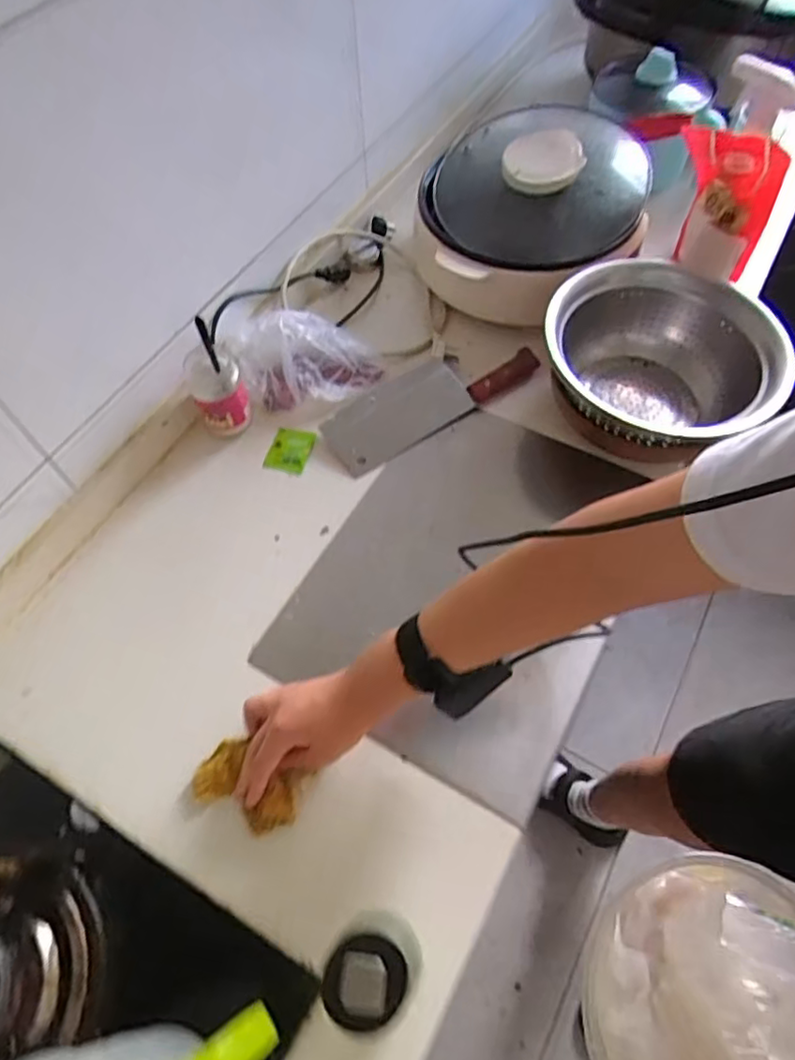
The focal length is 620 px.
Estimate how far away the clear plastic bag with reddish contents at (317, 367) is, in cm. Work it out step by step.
Edge pixels: (237, 362), (380, 363)
Real size ≈ 17.2 cm
Size in pixels = √((380 − 237)² + (363 − 362)²) = 143 px
Depth = focal length × real size / size in pixels = 620 × 17.2 / 143 = 74.6 cm
